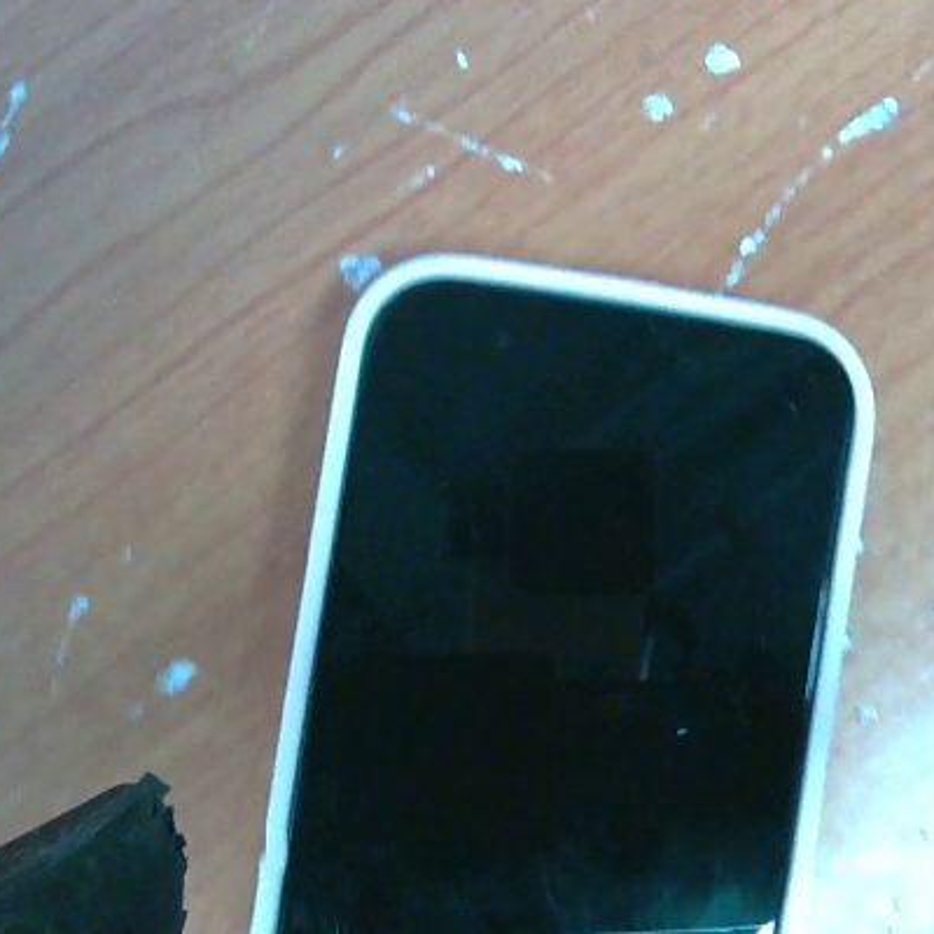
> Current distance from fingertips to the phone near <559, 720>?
approx. 3.4 cm
